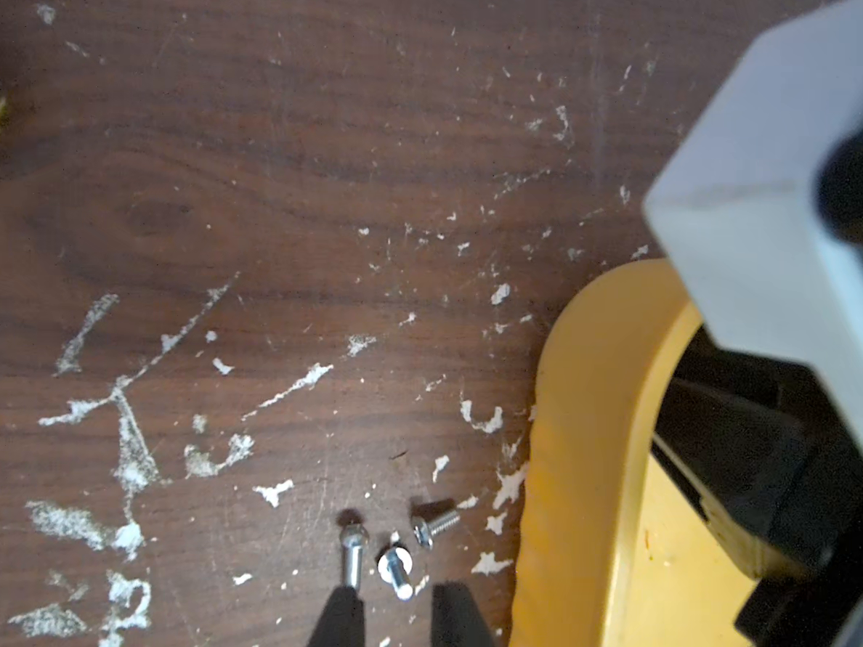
Compute the depth of the longer screw located at x=354, y=534 in camera coordinates. Use centimeters.
=> 16.1 centimeters
Does the longer screw located at x=354, y=534 appear on the left or right relative to the tool tip?
=> left
